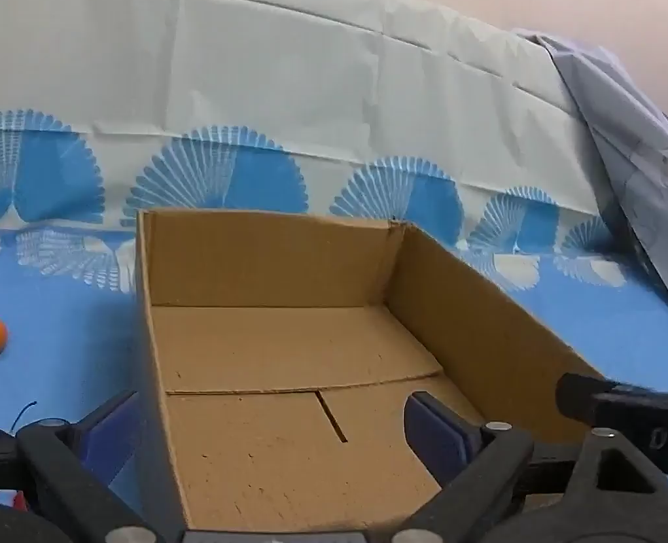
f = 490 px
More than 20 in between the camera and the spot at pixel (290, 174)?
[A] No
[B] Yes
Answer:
[B]
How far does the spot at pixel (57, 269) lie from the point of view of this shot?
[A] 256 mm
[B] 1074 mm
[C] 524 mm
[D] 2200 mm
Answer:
[C]
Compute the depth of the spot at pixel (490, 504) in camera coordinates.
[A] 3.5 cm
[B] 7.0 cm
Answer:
[B]
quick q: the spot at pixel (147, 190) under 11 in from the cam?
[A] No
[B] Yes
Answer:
[A]
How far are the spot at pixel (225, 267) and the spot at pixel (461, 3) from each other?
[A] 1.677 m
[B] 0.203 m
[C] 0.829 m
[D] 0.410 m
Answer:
[C]
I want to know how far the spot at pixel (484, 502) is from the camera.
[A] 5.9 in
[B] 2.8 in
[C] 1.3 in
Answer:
[B]
